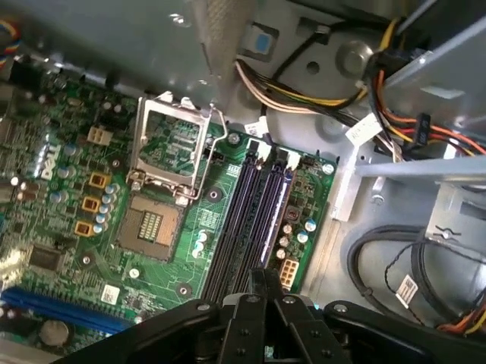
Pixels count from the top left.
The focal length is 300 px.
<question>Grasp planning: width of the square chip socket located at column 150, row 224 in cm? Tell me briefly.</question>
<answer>4.1 cm wide.</answer>
